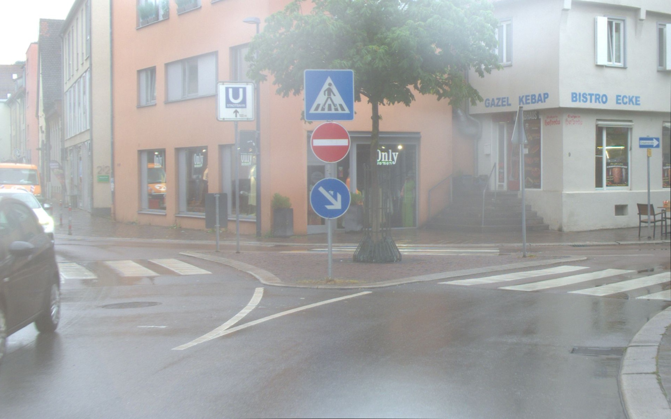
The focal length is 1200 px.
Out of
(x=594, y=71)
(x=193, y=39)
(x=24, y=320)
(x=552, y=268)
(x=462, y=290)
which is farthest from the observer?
(x=193, y=39)

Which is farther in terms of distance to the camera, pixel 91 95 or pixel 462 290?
pixel 91 95

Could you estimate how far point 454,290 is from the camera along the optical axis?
56.4 ft

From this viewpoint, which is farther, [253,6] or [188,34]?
[188,34]

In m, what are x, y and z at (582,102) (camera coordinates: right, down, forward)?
(6.86, -2.80, 32.98)

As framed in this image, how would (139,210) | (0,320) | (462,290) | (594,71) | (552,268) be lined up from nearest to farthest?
(0,320) < (462,290) < (552,268) < (594,71) < (139,210)

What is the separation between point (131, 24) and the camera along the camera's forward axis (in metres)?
45.1

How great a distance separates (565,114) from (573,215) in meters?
2.84

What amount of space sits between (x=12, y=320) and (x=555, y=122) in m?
25.6

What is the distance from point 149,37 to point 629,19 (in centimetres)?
1761

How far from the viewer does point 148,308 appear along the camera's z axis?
14654mm

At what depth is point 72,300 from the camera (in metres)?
13.0

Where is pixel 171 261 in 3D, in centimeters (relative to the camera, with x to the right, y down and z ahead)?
(-312, 107, 2311)

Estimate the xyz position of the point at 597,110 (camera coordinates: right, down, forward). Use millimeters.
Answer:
(7442, -2658, 33726)

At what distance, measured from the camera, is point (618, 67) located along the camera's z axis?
33.9 m

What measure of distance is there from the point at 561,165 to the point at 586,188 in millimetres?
950

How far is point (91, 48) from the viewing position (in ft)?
186

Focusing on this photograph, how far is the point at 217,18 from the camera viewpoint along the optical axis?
37.3 m

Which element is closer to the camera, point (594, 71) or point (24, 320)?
point (24, 320)

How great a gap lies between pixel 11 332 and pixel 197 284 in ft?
25.3

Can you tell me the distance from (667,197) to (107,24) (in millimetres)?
25264

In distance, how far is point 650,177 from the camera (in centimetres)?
3515

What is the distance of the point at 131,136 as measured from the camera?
45340 mm
